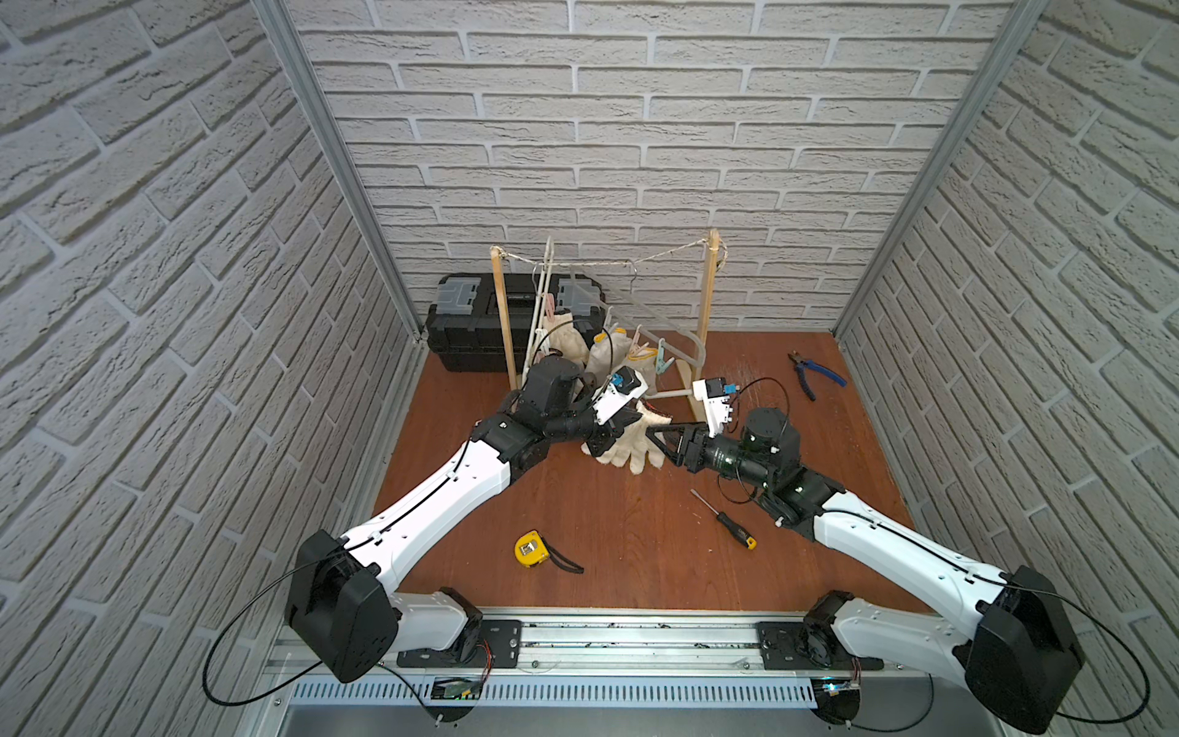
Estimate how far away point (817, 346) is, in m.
1.212
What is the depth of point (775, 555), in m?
0.856
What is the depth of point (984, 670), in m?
0.426
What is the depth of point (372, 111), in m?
0.837
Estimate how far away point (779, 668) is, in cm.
73.2
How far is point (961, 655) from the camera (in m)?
0.464
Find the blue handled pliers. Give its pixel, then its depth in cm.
(802, 365), 114.7 cm
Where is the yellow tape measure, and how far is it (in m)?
(531, 548), 0.833 m
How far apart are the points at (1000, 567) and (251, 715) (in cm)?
125.2
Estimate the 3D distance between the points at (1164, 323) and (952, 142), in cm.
49.4
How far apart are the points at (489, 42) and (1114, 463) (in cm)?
111.5
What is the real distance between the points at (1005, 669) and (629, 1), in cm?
97.2
